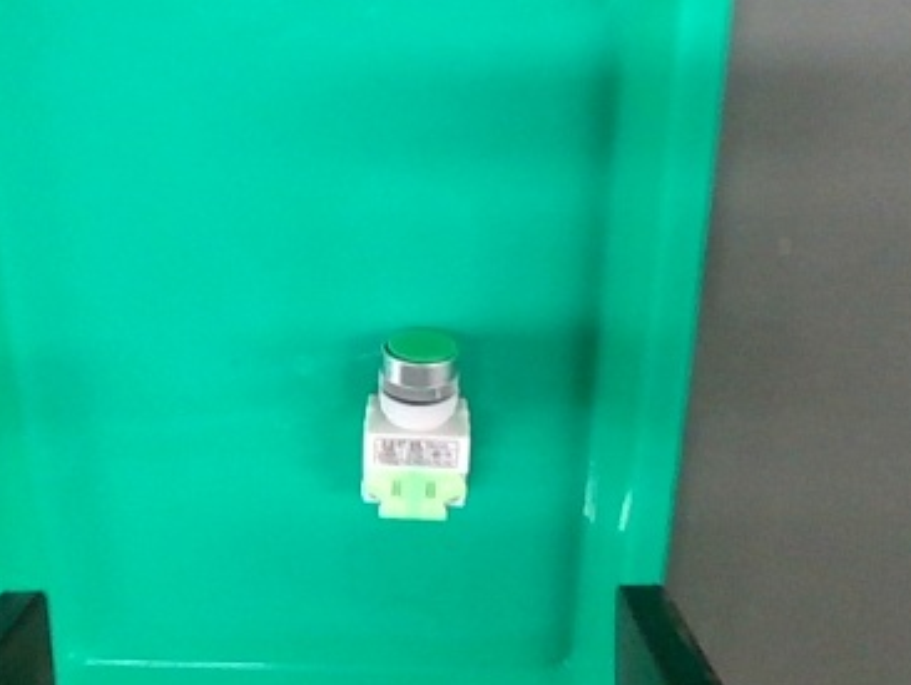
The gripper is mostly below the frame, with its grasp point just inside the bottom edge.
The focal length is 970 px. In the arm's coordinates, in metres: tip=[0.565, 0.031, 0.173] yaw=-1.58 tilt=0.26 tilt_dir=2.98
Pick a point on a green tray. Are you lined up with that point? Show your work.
Green tray: pixel (205, 133)
Going straight down, the gripper lands at: (388, 285)
Gap right in the picture: about -0.060 m
Gap up in the picture: about 0.054 m
Picture right, in the arm's axes = (cos(yaw), sin(yaw)) = (cos(-1.58), sin(-1.58)) = (-0.009, -1.000)
Picture up, in the arm's axes = (-sin(yaw), cos(yaw)) = (1.000, -0.009)
Move = gap right * picture right + gap up * picture up = -0.060 * (-0.009, -1.000) + 0.054 * (1.000, -0.009) = (0.055, 0.060) m
Goal = tip + move = (0.565, 0.031) + (0.055, 0.060) = (0.620, 0.091) m
Length of the move = sqrt(0.055^2 + 0.060^2) = 0.081 m
Lined up (within 0.02 m)? 0.081 >= 0.02, so no
